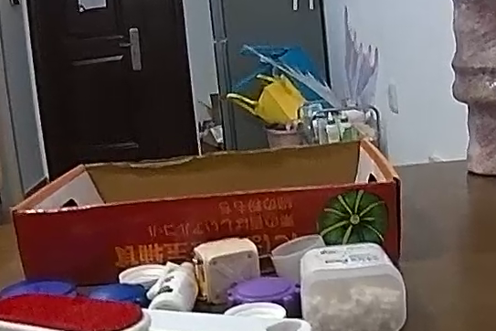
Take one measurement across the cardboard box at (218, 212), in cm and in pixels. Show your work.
Actual size: about 32.3 cm
Edges: (14, 228), (400, 199)
Apparent size = sqrt((400 - 14)^2 + (228 - 199)^2) = 387 px
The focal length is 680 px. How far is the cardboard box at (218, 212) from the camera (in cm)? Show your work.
Distance from the camera = focal length * actual size / apparent size = 680 * 32.3 / 387 = 56.8 cm
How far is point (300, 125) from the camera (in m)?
2.71
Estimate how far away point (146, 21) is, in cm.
492.4
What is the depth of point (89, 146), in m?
5.09
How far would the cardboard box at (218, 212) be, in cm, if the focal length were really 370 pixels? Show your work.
Distance from the camera = focal length * actual size / apparent size = 370 * 32.3 / 387 = 30.9 cm
